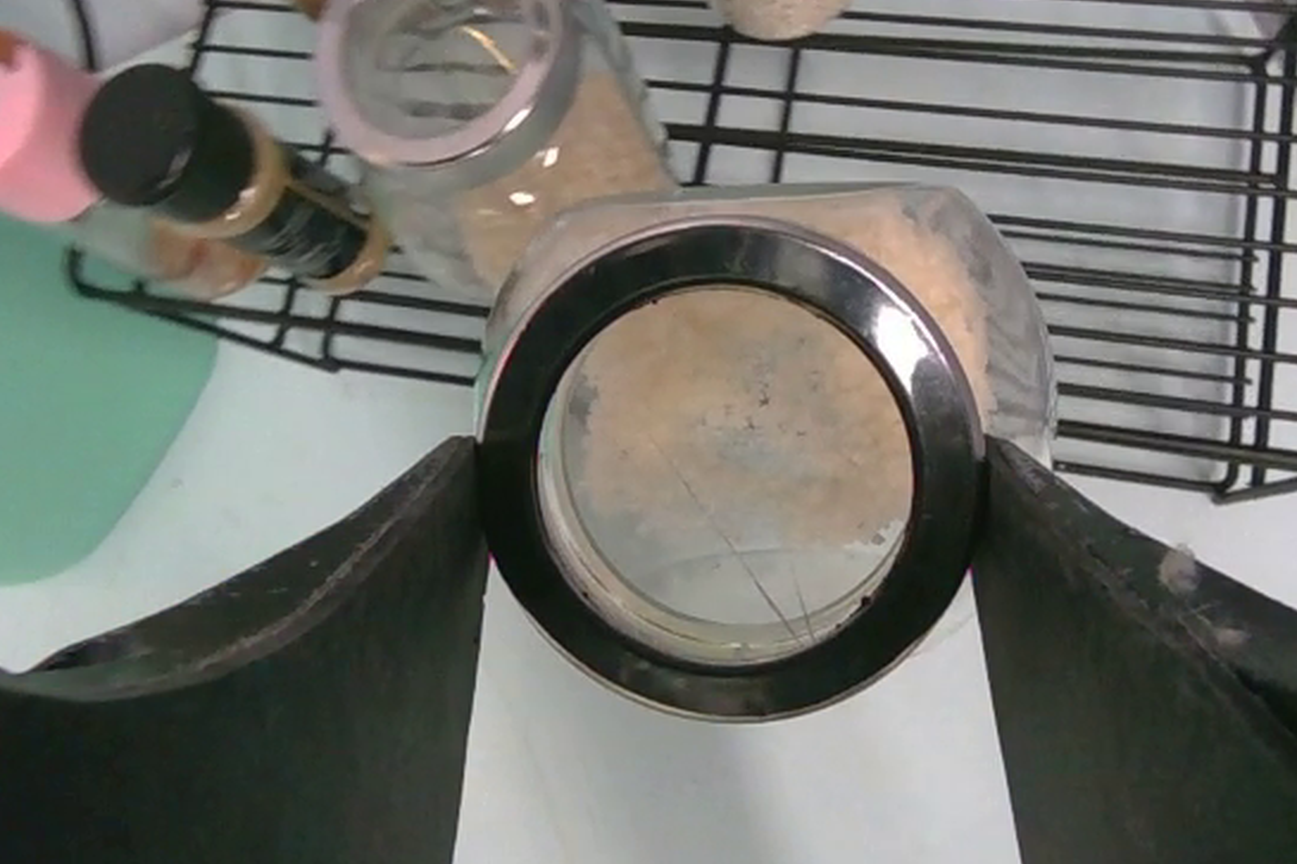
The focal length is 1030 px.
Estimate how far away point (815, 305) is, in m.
0.131
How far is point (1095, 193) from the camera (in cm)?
46.6
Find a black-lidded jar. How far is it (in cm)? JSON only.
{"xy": [179, 155], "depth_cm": 26.7}
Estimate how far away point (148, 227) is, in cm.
32.1
